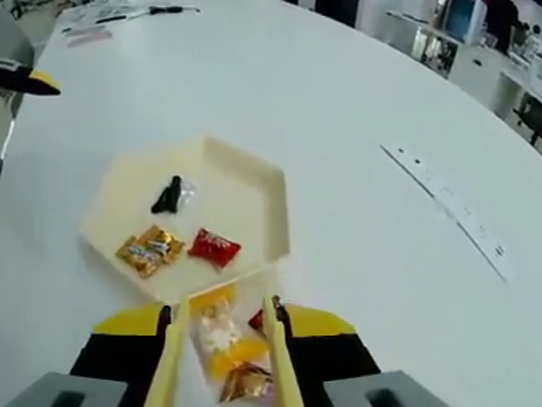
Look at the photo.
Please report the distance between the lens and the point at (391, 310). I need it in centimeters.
It's roughly 27.6 centimeters from the lens.
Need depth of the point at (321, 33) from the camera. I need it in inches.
37.0 inches.
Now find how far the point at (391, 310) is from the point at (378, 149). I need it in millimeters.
Just about 278 millimeters.
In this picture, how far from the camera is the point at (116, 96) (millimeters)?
476 millimeters.
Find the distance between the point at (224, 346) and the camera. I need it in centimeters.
Roughly 21.6 centimeters.
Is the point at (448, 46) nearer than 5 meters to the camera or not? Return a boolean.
true
